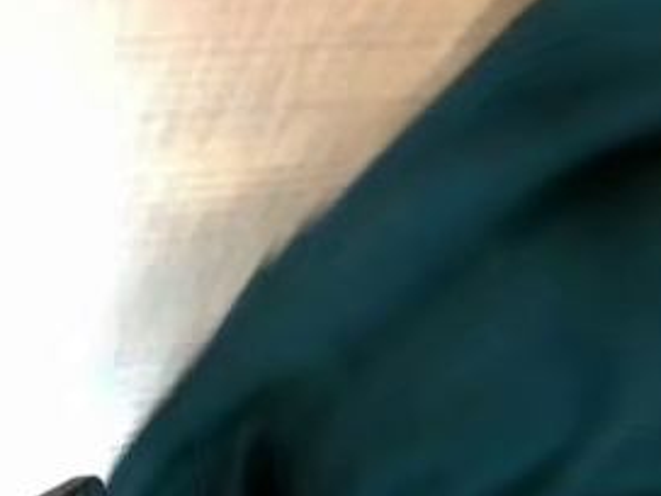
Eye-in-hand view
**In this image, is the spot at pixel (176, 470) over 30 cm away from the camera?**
No.

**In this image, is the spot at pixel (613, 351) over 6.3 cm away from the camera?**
Yes.

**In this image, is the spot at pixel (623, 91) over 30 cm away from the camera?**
No.

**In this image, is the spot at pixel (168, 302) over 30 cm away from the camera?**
No.

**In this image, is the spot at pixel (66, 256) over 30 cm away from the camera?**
No.

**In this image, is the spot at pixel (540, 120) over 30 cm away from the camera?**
No.

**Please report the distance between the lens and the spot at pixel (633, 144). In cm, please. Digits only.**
14.6

